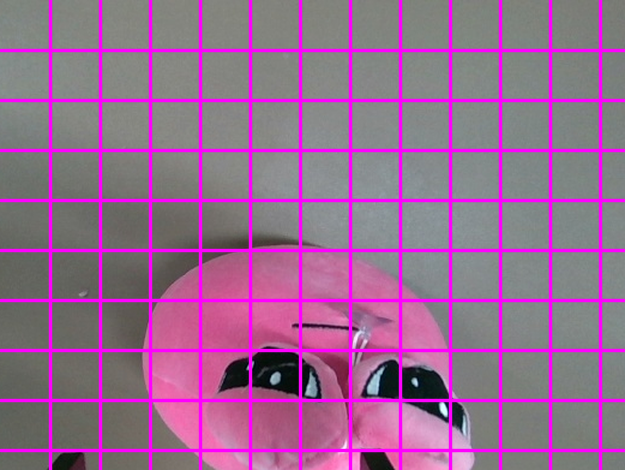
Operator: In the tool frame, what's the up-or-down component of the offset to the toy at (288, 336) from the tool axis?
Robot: 3.1 centimetres up
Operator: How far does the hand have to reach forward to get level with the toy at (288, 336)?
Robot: Roughly 5.8 centimetres
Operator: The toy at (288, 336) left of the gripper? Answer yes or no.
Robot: No
